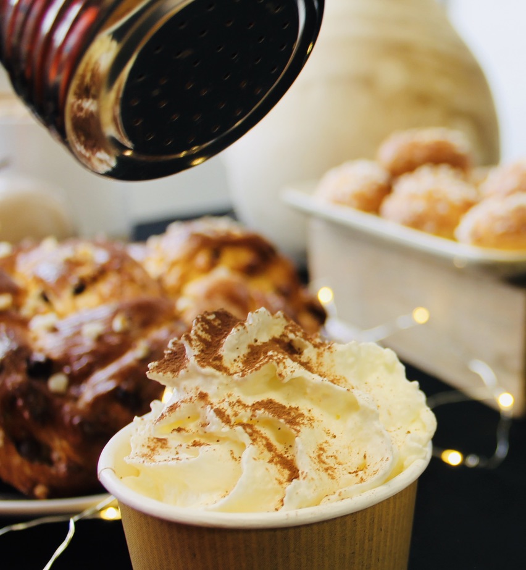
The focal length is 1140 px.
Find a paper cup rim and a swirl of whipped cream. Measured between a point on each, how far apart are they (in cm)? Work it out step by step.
Paper cup rim: pixel (246, 517), depth ≈ 27.6 cm
Swirl of whipped cream: pixel (275, 417), depth ≈ 29.9 cm
Difference across the image ≈ 2.3 cm
Depth difference = 29.9 - 27.6 = 2.3 cm
Straight-line distance = √(difference across the image² + depth difference²) = √(2.3² + 2.3²) = 3.3 cm
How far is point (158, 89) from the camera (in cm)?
28.1
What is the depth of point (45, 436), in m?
0.377
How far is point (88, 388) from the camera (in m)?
0.377
